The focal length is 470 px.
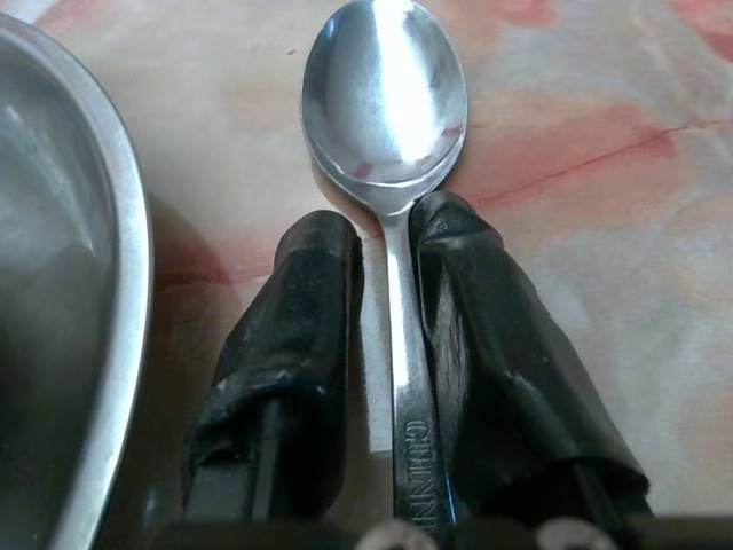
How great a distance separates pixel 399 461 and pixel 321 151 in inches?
3.12

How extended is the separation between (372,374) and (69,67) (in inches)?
3.14

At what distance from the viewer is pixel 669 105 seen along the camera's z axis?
0.121m

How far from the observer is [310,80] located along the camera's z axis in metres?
0.130

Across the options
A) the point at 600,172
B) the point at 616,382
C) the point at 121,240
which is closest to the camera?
the point at 121,240

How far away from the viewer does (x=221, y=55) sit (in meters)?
0.140

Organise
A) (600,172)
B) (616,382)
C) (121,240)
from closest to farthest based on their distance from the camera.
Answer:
(121,240) < (616,382) < (600,172)

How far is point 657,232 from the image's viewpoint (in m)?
0.103

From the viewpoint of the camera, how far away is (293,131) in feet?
0.395

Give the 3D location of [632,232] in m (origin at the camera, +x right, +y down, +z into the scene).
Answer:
(0.060, -0.008, 0.104)

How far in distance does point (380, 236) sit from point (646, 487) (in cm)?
7.1

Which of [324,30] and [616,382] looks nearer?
[616,382]

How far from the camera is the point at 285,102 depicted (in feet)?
0.412

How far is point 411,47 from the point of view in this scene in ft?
0.417

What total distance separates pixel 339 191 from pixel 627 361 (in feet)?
0.248

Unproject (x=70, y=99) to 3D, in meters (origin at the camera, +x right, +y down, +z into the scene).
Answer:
(-0.052, -0.030, 0.082)

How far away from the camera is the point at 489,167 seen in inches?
4.45

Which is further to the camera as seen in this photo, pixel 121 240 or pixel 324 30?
pixel 324 30

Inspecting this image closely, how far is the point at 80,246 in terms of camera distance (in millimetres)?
101

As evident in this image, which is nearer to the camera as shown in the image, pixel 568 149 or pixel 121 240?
pixel 121 240

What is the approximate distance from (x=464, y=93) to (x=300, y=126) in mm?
46

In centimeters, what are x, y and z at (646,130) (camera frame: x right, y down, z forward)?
(7.1, -3.6, 11.8)

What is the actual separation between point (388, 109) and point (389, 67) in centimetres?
1.3
